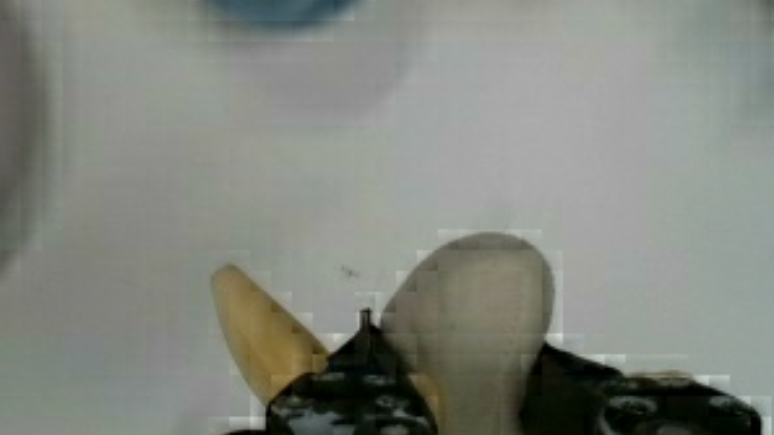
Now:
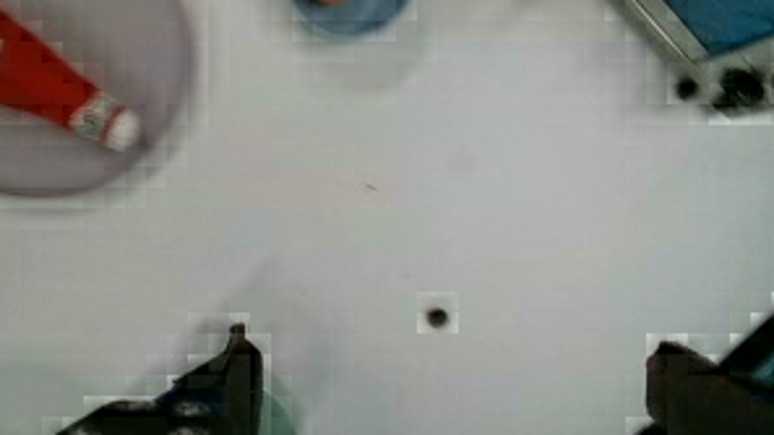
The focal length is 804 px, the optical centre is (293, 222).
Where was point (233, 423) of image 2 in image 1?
on the gripper
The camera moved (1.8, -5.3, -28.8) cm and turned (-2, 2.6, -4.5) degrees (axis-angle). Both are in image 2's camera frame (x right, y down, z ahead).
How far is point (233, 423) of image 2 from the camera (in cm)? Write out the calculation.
Same point in image 1: it moves with the camera, so can't triangulate
Depth by eye ≈ 11.8 cm
